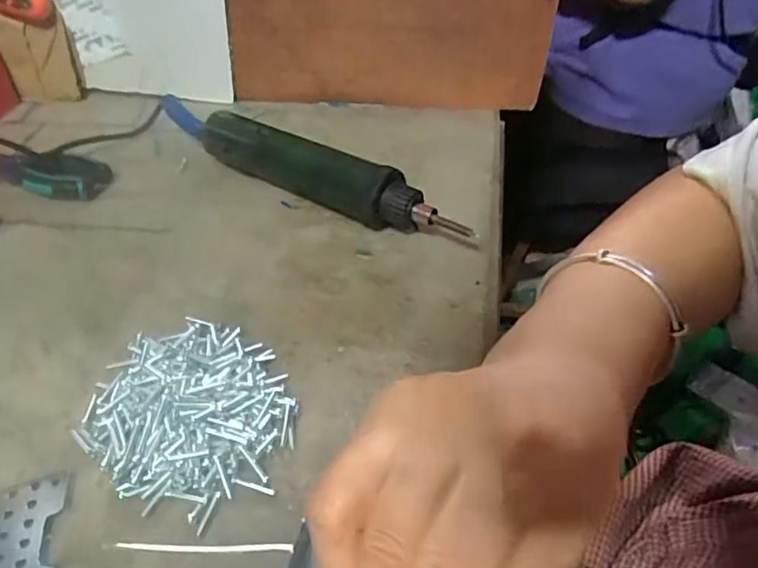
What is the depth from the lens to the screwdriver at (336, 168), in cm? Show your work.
Edges: (181, 128), (474, 230)
Actual size across the line of sight ≈ 24.0 cm
Size in the image = sqrt((474 - 181)^2 + (230 - 128)^2) = 310 px
Focal length ≈ 590 px
Distance = focal length * actual size / size in the image = 590 * 24.0 / 310 = 45.7 cm
